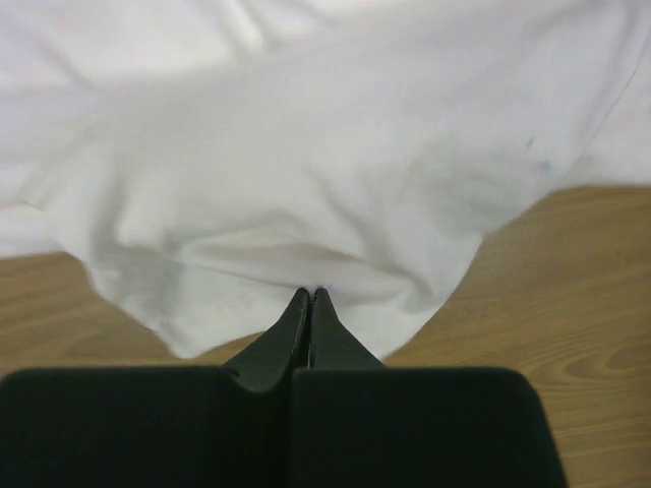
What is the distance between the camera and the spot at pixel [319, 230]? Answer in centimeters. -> 17.4
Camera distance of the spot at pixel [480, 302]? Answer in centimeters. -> 20.1
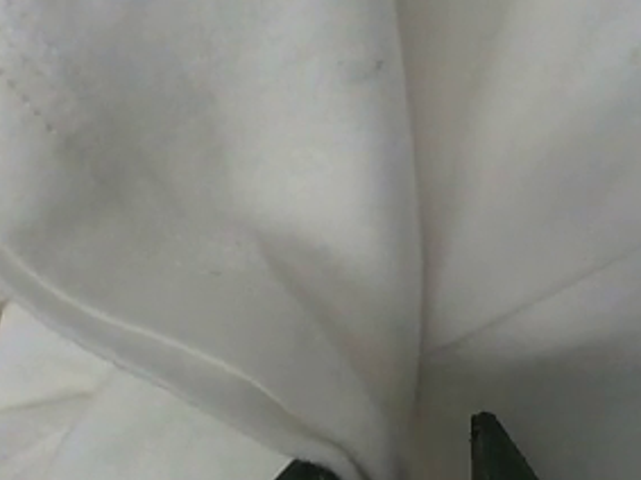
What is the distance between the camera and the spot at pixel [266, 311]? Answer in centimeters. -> 14.4
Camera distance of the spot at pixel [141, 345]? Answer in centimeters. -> 14.6
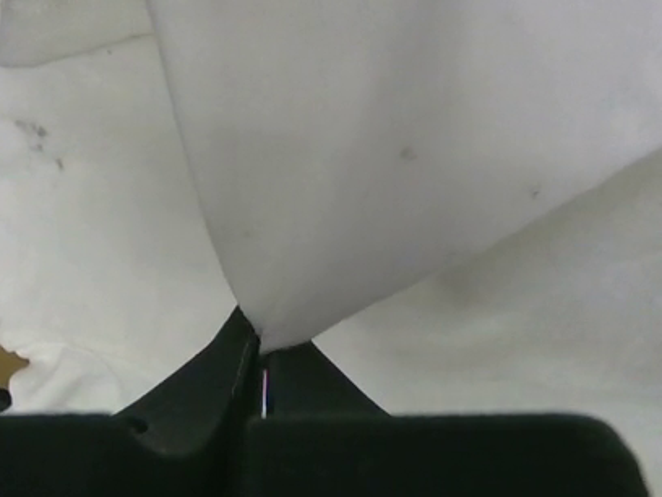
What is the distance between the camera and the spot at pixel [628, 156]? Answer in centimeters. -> 12.8
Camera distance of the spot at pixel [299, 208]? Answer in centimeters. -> 12.3
